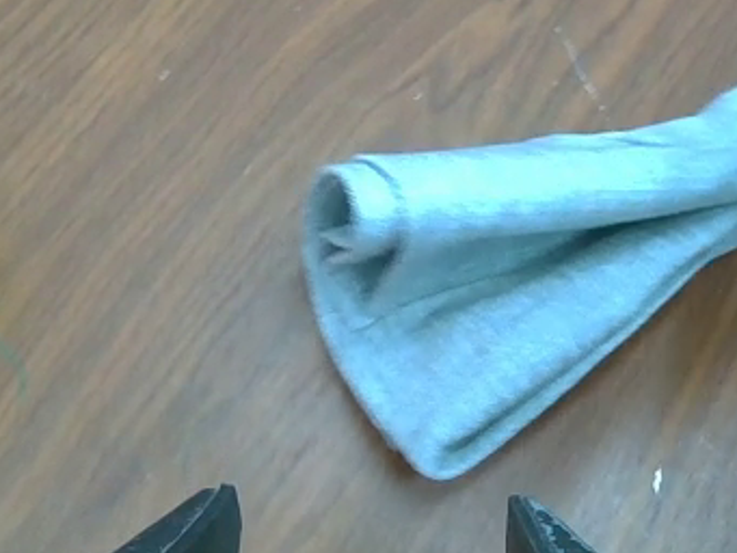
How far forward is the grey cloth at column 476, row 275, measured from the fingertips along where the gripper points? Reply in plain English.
13.3cm forward.
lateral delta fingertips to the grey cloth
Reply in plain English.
Probably 2.9cm right.
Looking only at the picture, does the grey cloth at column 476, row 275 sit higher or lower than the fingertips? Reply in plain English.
In the picture, the grey cloth at column 476, row 275 appears higher than the fingertips.
